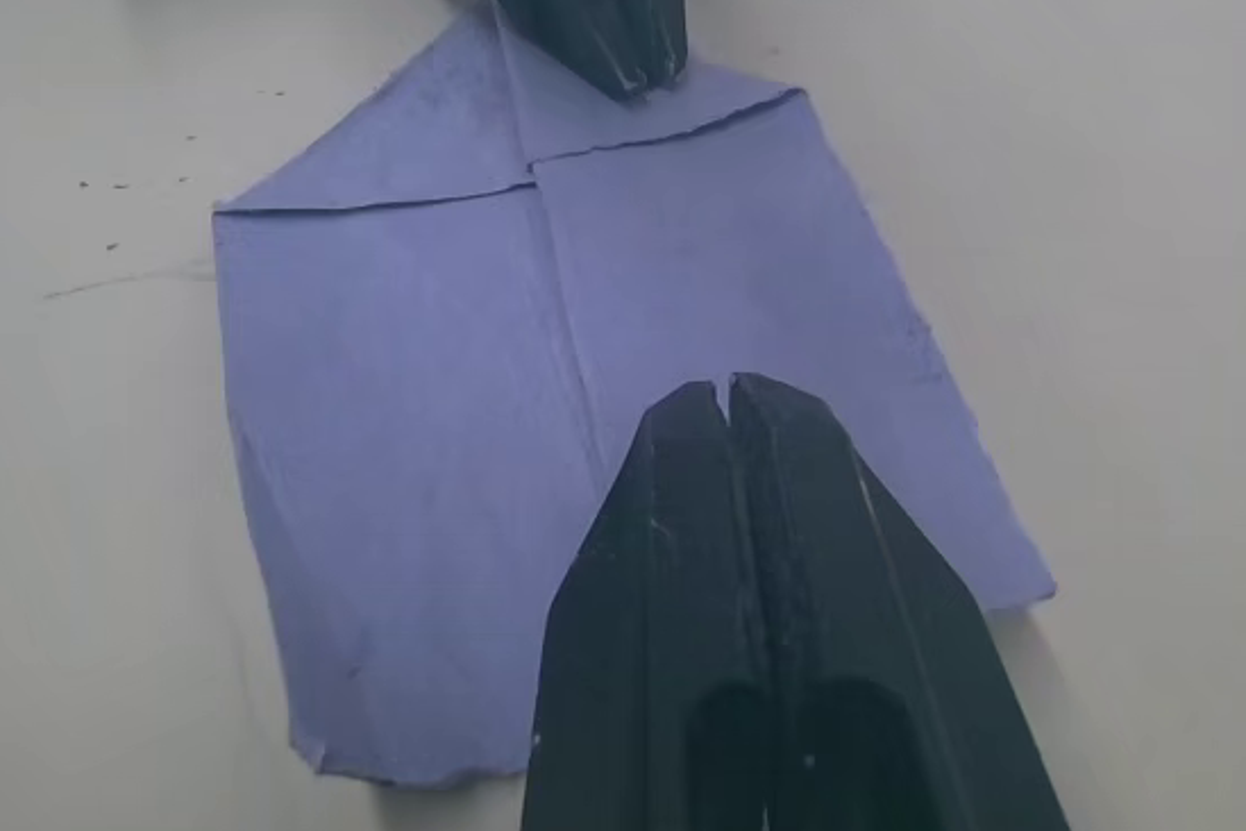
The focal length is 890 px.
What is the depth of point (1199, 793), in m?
0.089
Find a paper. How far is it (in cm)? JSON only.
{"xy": [466, 289], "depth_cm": 11.2}
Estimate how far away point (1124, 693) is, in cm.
9.4
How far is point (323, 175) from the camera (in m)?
0.119
